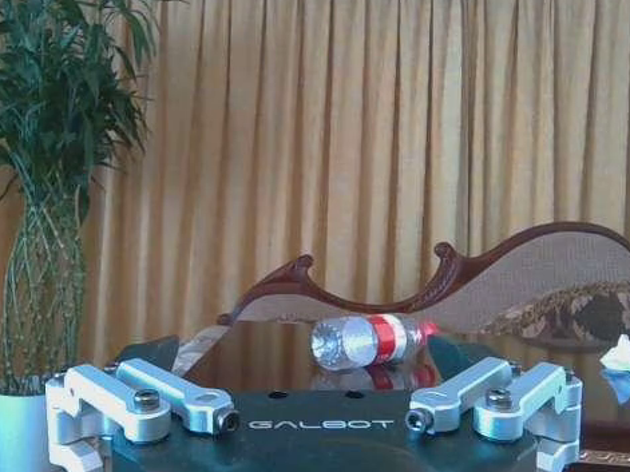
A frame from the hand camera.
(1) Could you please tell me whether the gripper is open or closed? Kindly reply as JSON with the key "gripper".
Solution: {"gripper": "open"}
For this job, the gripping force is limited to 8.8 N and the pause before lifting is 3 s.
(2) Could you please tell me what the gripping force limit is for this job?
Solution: The gripping force limit for this job is 8.8 N.
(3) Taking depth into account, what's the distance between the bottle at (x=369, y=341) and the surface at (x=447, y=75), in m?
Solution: roughly 2.23 m
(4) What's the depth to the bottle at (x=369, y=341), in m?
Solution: 0.66 m or so.
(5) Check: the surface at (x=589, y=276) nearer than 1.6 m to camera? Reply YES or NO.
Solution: NO
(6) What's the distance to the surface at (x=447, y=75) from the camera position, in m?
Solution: It's about 2.61 m away.
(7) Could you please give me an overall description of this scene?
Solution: A gripper marked GALBOT is in the foreground, facing a shiny dark surface with a clear plastic bottle lying on its side. Behind it are a carved wooden sofa-like seat and long golden-beige curtains. A tall leafy green plant stands on the left.
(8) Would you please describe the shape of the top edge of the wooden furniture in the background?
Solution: Its top edge is wavy, with sweeping curves and carved scrolls.
